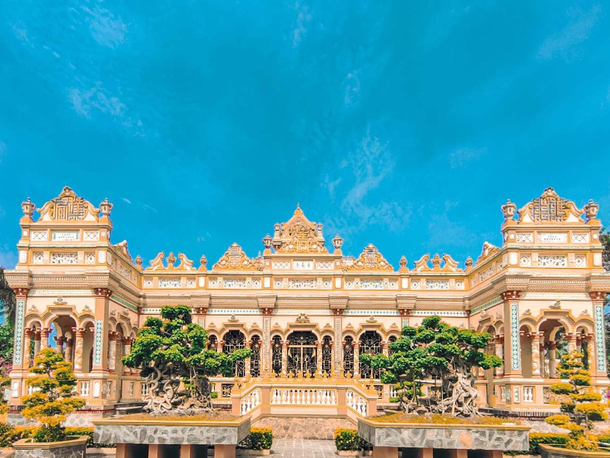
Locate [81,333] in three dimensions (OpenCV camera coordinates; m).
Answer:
(-7.48, 3.51, 19.07)

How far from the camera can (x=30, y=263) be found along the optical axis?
64.3ft

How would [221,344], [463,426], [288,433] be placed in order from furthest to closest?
[221,344], [288,433], [463,426]

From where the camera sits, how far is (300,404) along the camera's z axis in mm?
17429

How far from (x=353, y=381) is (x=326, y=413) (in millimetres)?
1255

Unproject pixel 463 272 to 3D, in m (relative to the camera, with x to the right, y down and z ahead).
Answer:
(6.35, 1.76, 22.80)

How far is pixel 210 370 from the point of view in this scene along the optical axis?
47.0ft

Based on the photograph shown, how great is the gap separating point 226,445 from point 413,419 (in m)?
4.20

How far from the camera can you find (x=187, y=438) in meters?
11.8

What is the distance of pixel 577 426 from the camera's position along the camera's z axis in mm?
13147

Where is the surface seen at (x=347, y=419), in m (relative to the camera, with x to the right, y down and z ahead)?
(1.27, 5.71, 17.02)

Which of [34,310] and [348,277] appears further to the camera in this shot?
[348,277]

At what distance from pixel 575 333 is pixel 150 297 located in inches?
617

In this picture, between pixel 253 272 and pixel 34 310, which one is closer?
pixel 34 310

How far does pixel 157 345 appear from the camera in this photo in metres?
14.0

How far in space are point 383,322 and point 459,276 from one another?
362 centimetres

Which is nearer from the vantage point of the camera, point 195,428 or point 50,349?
point 195,428

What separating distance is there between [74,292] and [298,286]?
840cm

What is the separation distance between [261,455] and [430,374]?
15.7ft

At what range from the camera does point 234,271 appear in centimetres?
2298

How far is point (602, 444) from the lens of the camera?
44.8 feet

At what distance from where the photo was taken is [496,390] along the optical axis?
18759 millimetres

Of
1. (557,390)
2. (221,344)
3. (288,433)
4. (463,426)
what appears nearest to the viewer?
(463,426)
